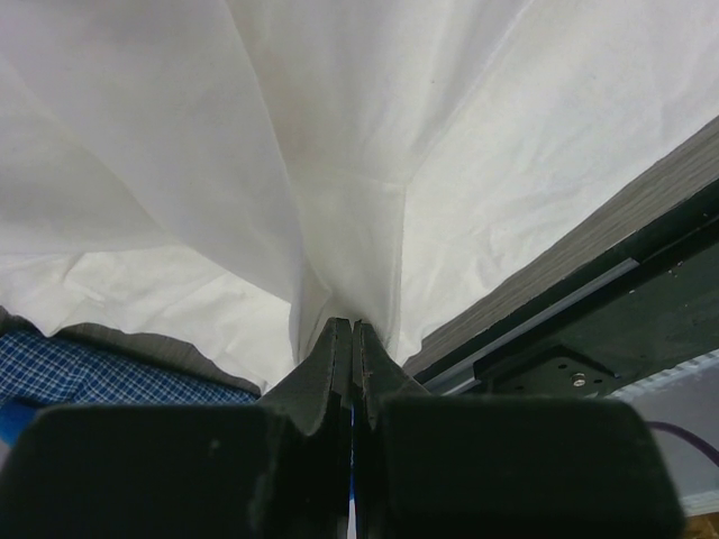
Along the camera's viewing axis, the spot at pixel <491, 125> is 17.3 centimeters out.
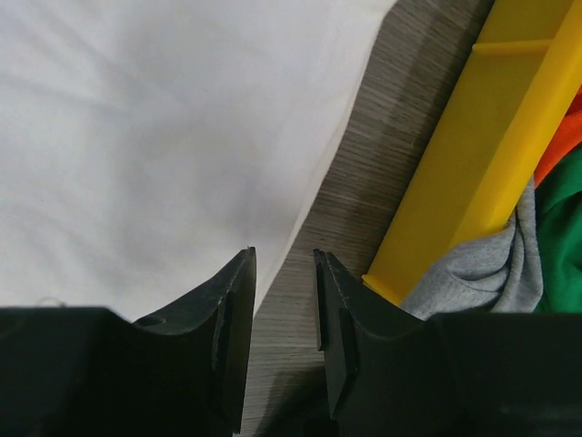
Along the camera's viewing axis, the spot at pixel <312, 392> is 22.5 centimeters out.
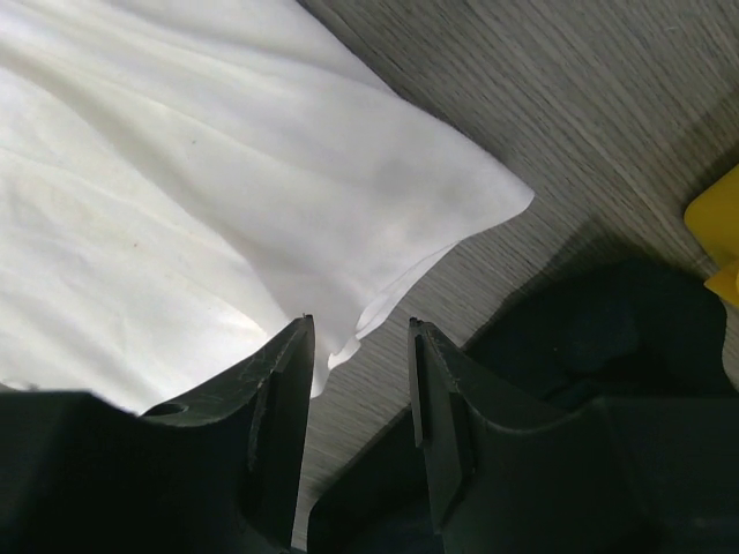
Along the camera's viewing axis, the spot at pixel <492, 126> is 17.3 centimeters out.
